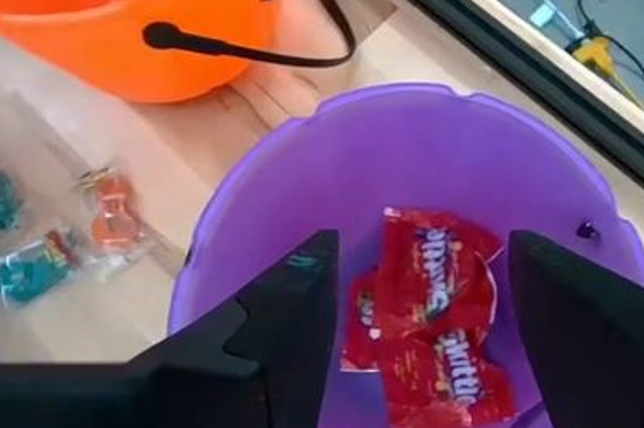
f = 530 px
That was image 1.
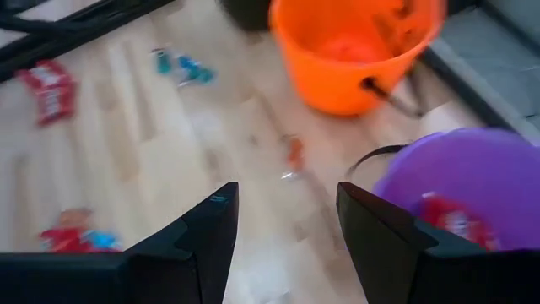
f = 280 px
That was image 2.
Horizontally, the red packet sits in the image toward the right.
